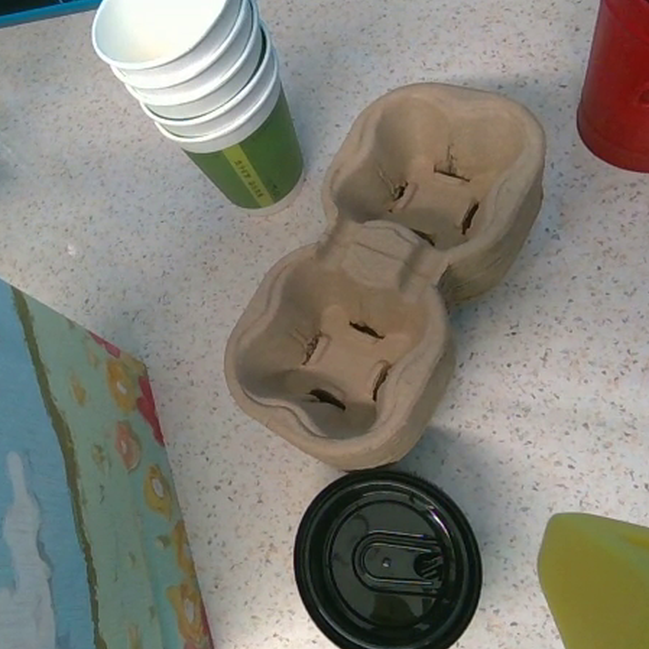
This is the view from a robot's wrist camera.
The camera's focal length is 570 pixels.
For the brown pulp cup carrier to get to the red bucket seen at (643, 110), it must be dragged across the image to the right.
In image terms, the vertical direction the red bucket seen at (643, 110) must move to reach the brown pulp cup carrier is down.
